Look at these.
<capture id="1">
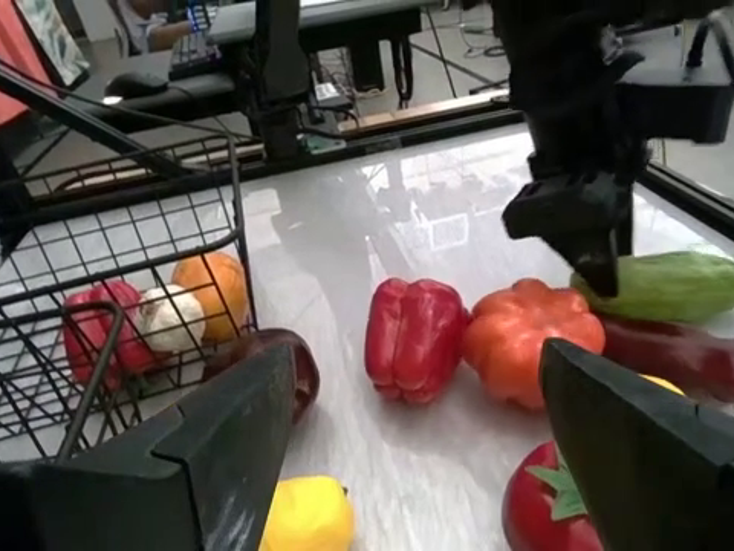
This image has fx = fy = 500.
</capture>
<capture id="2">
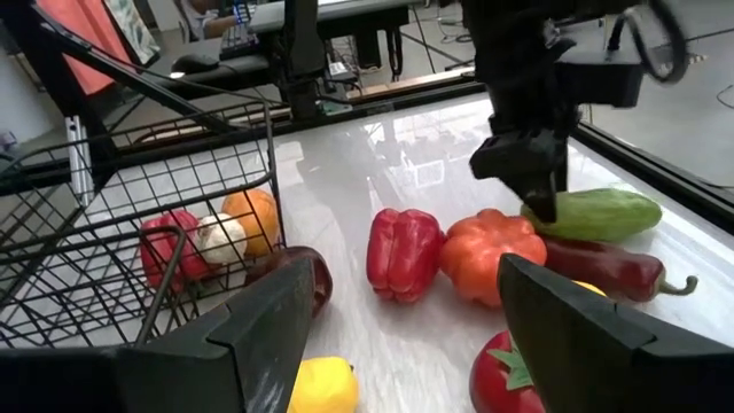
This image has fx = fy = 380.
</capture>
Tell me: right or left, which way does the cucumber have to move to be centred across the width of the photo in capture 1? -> Left.
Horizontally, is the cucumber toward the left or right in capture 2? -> Right.
